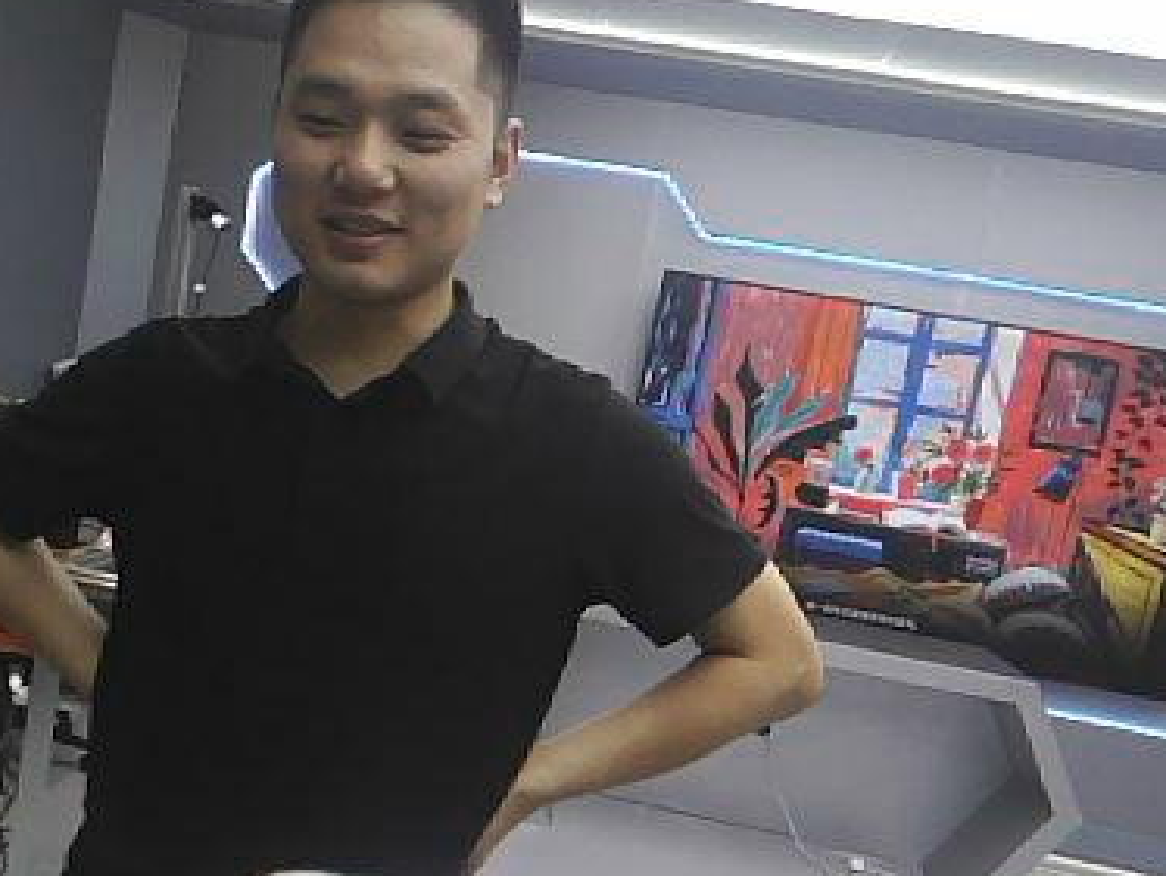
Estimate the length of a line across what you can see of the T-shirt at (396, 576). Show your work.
Physical size ~ 51.6 cm
Edge pixels: (105, 645), (715, 502)
Size in pixels = sqrt((715 - 105)**2 + (645 - 502)**2) = 627 px
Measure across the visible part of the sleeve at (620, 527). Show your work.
Physical size ~ 11.4 cm
Edge pixels: (581, 559), (692, 469)
Size in pixels = sqrt((692 - 581)**2 + (559 - 469)**2) = 143 px
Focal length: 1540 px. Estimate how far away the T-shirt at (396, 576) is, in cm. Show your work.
Depth = focal length * physical size / size in pixels = 1540 * 51.6 / 627 = 126.7 cm
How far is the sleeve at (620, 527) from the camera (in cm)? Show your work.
Depth = focal length * physical size / size in pixels = 1540 * 11.4 / 143 = 122.8 cm
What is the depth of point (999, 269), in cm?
342.1
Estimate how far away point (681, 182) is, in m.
3.440
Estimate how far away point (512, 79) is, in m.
1.089
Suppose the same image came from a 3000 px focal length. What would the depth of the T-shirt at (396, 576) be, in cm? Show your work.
Depth = focal length * physical size / size in pixels = 3000 * 51.6 / 627 = 246.9 cm
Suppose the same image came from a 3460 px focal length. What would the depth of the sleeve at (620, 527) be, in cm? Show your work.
Depth = focal length * physical size / size in pixels = 3460 * 11.4 / 143 = 275.8 cm
